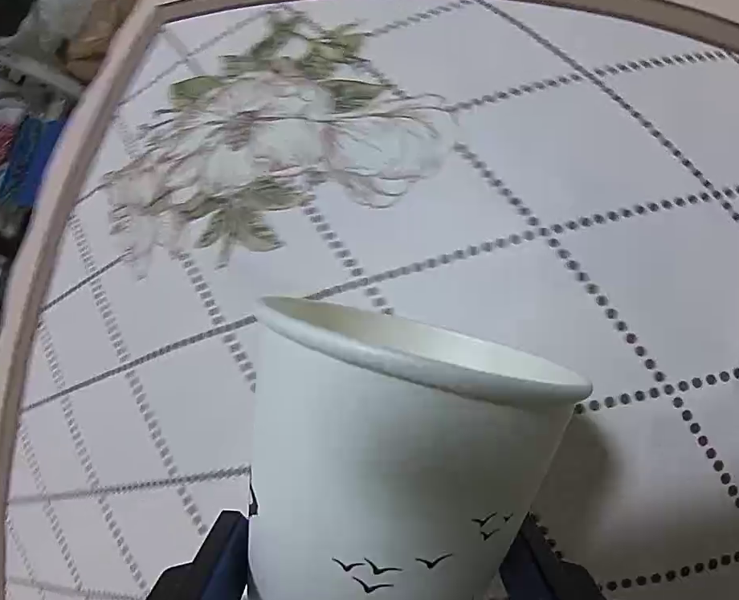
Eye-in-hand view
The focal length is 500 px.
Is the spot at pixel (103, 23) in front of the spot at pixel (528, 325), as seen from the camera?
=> No.
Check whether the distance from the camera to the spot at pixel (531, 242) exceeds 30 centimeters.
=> No.
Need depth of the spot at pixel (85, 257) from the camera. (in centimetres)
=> 25.5 centimeters.
